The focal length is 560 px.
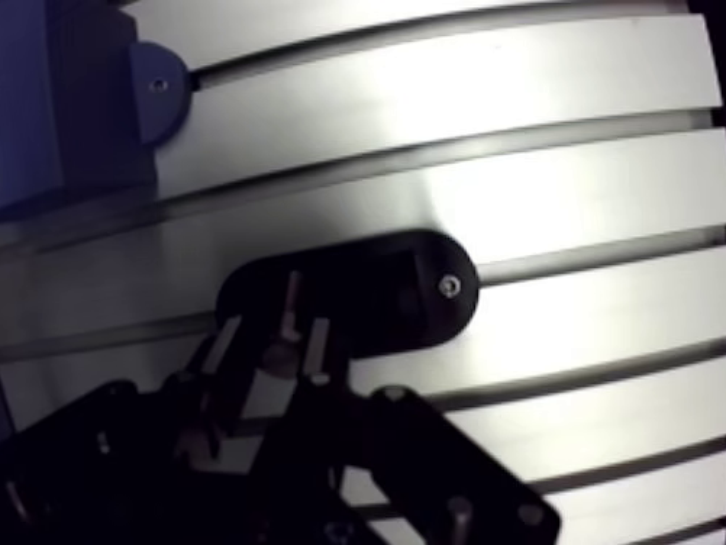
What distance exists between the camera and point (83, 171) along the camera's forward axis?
16.5 cm

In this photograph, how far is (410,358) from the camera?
222 millimetres

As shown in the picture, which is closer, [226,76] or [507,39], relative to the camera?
[507,39]

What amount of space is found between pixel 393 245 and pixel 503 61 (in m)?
0.084

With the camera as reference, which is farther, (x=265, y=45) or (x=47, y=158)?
(x=265, y=45)

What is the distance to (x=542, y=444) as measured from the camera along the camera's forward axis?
0.223 m

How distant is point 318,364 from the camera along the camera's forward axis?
0.147 m

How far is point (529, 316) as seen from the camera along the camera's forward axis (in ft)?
0.703

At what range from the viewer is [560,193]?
0.205 meters

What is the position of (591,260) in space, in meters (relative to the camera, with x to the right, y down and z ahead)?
(0.093, -0.005, 0.214)

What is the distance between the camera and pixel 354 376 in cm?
22.5

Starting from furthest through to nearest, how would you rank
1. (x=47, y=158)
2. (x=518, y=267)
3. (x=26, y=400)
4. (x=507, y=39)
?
(x=26, y=400)
(x=518, y=267)
(x=507, y=39)
(x=47, y=158)

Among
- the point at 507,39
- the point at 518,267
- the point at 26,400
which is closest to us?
the point at 507,39

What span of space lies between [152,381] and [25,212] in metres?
0.095

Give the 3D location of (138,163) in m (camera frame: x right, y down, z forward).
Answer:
(-0.089, -0.044, 0.205)

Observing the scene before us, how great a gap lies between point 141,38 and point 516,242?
0.589ft

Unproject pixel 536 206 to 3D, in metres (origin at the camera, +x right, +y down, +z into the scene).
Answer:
(0.067, -0.026, 0.207)

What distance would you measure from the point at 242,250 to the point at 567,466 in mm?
168

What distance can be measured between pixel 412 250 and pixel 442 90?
6.2 centimetres

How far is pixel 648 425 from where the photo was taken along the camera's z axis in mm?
216

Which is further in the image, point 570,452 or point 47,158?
point 570,452

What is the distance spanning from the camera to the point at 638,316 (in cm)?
20.9
